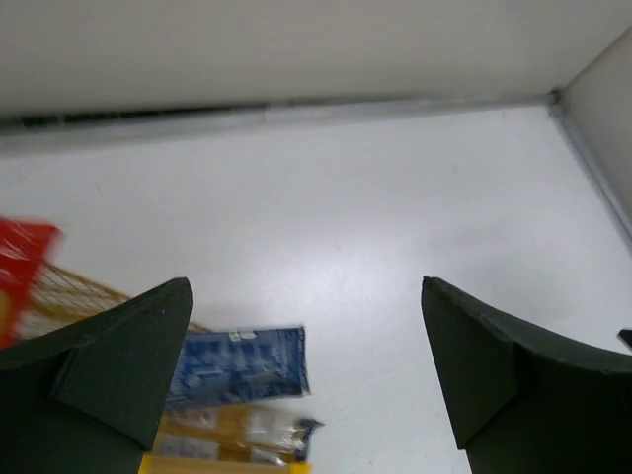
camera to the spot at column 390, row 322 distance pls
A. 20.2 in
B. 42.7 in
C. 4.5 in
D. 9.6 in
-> A
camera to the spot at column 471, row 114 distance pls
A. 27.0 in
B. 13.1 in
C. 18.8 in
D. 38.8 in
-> A
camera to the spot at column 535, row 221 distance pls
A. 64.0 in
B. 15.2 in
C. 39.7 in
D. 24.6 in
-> D
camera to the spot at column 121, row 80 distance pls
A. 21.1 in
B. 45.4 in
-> A
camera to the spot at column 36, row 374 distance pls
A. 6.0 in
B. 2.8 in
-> B
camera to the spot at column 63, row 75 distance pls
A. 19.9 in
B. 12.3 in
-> A
